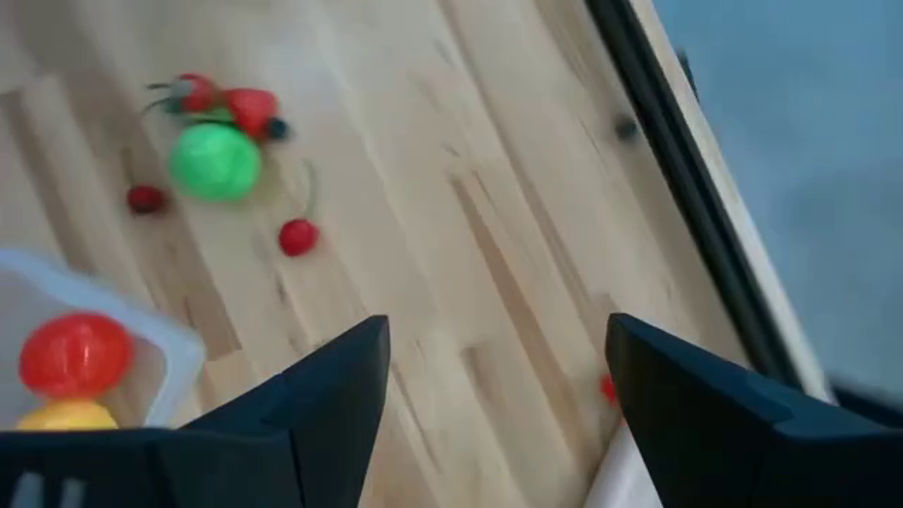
In this image, the red ball at x=76, y=352 sits on the gripper's left.
In the gripper's forward direction, the gap from the tips to the red ball at x=76, y=352 measures 13.5 centimetres.
